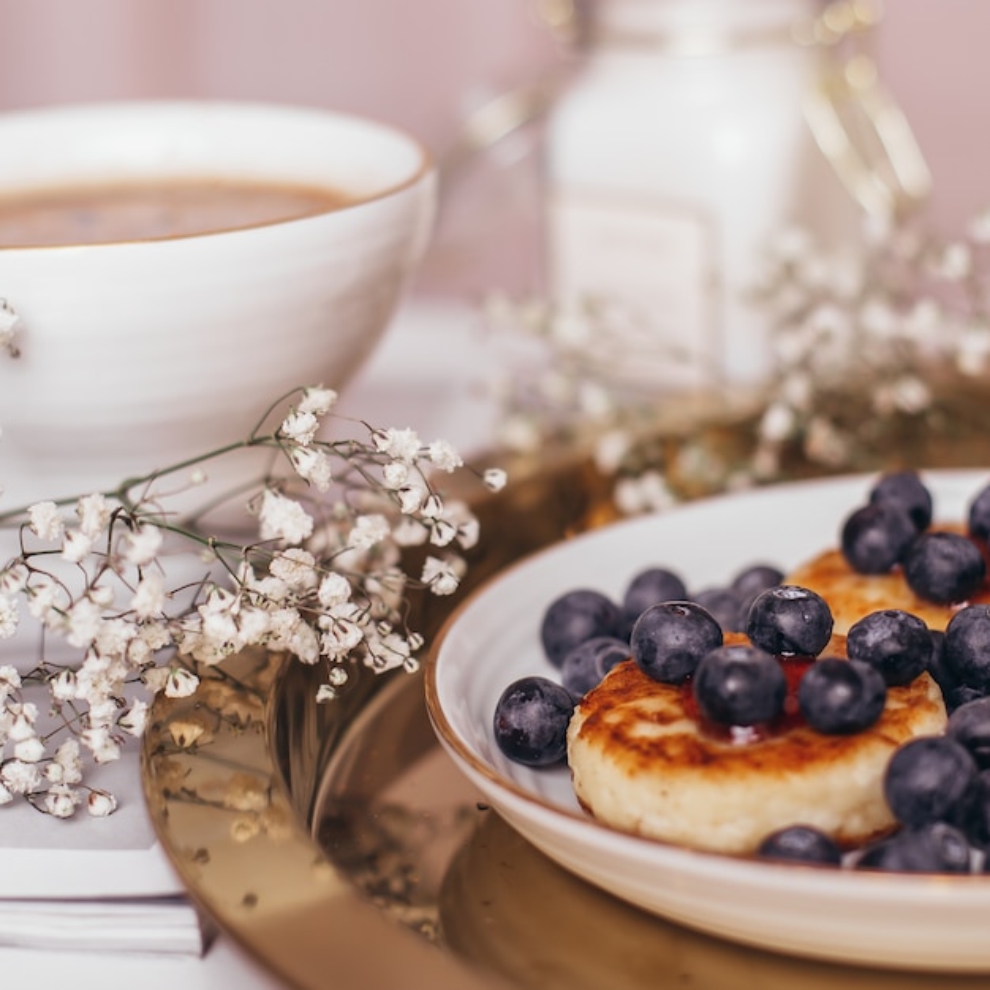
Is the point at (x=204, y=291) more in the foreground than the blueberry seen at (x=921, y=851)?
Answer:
no
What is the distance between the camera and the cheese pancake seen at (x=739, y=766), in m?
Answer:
0.365 metres
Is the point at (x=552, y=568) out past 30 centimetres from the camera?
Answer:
yes
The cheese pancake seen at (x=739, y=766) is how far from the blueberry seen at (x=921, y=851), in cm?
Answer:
3.4 centimetres
